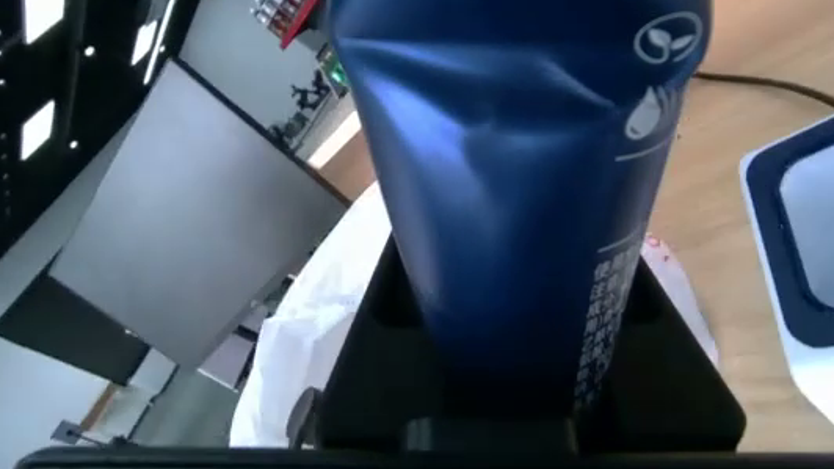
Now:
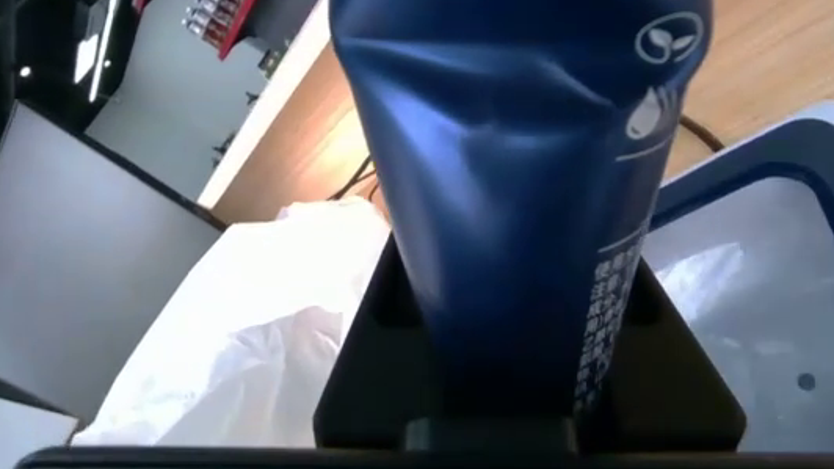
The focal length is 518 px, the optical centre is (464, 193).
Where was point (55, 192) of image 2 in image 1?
[174, 145]
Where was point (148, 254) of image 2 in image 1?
[248, 210]
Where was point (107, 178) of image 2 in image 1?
[225, 135]
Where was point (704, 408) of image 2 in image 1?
on the gripper
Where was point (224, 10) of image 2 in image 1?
[291, 2]
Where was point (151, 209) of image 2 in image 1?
[260, 167]
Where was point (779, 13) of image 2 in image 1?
out of view
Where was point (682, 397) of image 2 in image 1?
on the gripper
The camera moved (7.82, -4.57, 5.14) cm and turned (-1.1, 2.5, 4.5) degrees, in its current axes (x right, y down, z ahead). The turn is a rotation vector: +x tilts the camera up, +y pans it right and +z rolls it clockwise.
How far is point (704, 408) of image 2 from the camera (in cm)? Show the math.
Match in image 1: it moves with the camera, so can't triangulate
Depth by eye ~ 6.7 cm
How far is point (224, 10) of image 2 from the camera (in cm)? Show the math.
Match in image 1: (291, 2)
Lens distortion: small
Corrected for the turn = (291, 2) rotated by (1.1, -2.5, -4.5) degrees = (249, 3)
Shift in x = 249 - 224 = 25 px
Pixels from centre = 249 - 464 = -215 px
Depth = (focal length * move right - pixels from centre * move ahead) / shift = (518 * 7.82 - (-215) * 5.14) / 25 = (4050.76 - (-1105.1)) / 25 = 5155.86 / 25 = 206.2 cm
